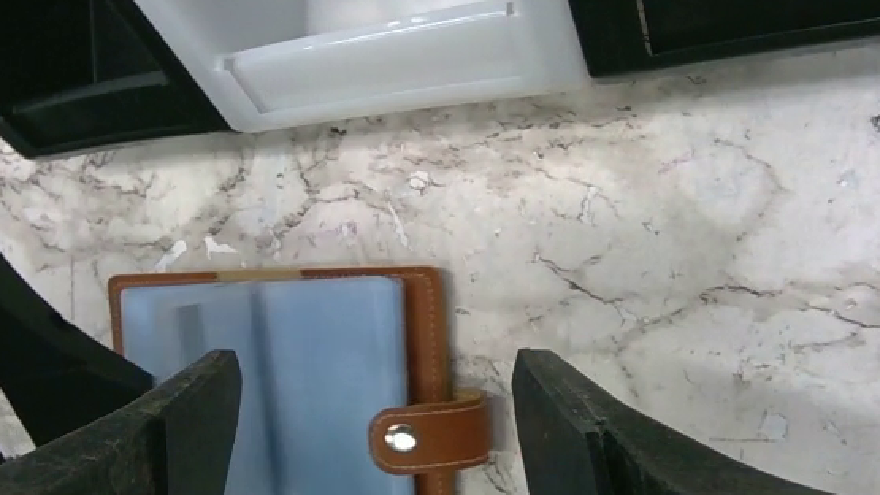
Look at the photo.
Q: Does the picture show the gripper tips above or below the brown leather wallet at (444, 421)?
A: The gripper tips appear above the brown leather wallet at (444, 421) in the picture.
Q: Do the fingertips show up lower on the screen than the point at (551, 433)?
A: No.
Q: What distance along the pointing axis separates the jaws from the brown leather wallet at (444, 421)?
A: About 0.8 in along the axis.
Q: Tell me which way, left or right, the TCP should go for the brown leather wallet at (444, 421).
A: Should be right.
